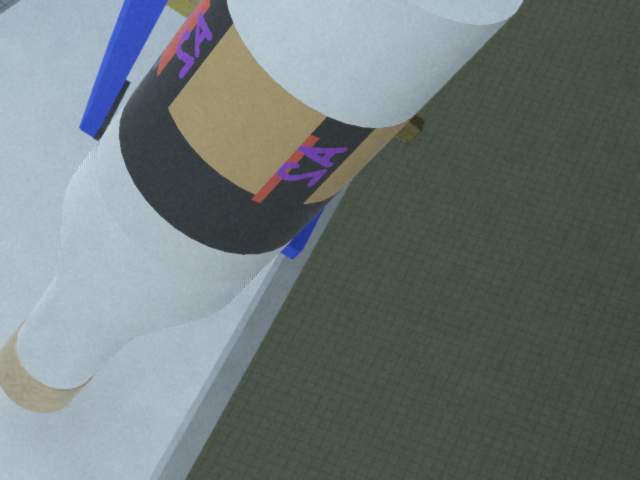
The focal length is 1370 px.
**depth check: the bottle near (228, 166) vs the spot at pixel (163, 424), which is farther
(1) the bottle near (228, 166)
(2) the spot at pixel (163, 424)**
2

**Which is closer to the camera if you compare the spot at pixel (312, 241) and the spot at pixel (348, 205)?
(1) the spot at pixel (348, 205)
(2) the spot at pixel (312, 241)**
2

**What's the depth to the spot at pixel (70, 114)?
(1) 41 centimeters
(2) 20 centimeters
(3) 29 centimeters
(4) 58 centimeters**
4

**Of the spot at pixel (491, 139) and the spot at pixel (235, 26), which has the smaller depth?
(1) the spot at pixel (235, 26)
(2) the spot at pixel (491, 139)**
1

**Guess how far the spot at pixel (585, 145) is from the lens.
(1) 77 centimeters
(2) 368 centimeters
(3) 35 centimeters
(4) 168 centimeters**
4

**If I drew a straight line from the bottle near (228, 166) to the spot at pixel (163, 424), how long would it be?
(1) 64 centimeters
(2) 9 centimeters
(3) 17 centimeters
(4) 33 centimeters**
3

